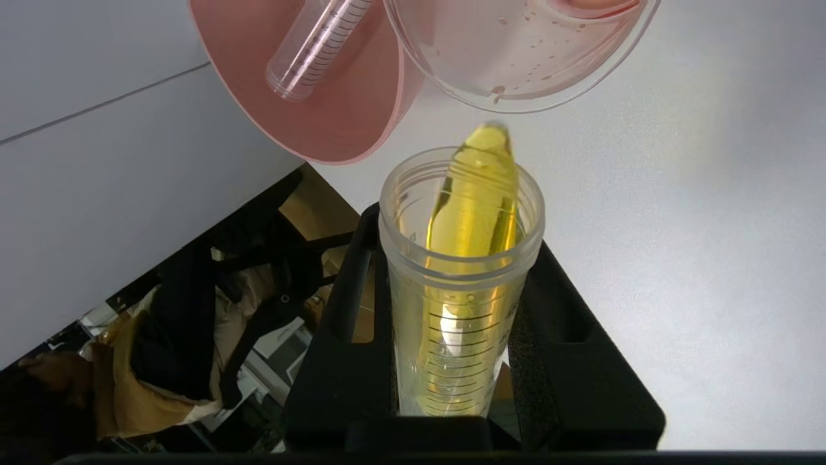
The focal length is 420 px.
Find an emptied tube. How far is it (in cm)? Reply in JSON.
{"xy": [319, 48], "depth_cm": 24.0}
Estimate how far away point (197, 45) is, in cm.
37.8
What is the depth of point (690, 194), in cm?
21.6
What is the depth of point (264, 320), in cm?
111.8
